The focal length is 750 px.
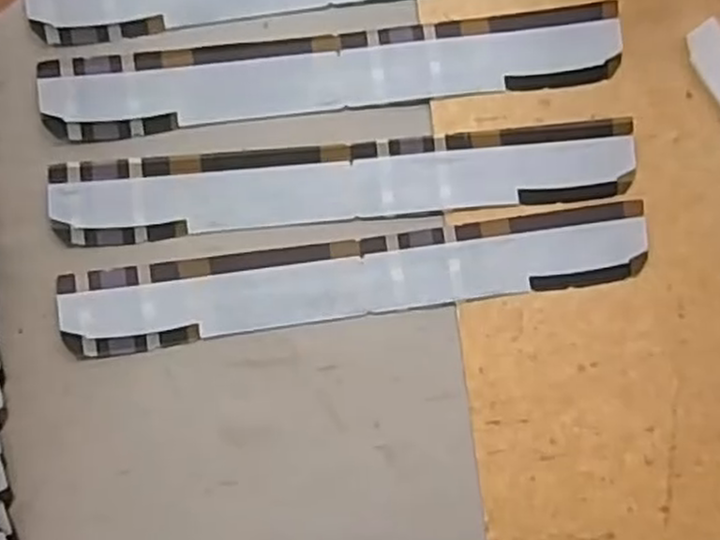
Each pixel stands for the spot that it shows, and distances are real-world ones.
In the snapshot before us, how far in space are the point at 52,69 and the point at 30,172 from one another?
47mm

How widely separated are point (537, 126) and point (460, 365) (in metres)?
0.117

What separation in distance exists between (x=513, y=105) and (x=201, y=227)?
0.154 meters

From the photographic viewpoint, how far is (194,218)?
1.092ft

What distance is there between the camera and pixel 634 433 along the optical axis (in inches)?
13.62

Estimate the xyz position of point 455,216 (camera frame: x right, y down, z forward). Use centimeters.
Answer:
(4.3, -2.5, 34.3)

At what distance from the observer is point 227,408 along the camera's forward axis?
0.330 metres

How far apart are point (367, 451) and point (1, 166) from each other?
20.3 cm

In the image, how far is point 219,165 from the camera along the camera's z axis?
1.103ft

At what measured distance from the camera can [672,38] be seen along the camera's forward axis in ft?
1.181

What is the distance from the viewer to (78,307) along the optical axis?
323 mm

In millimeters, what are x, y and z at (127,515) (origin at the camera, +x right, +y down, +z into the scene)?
(-99, 105, 321)

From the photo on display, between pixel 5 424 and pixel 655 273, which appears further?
pixel 655 273

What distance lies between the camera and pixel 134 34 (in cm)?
33.6

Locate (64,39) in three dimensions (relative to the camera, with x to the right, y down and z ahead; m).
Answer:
(-0.130, -0.101, 0.330)

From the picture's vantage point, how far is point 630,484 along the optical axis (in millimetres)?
344

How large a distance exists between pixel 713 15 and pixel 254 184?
23.2 centimetres

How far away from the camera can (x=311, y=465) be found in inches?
13.08

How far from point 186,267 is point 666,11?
257 mm
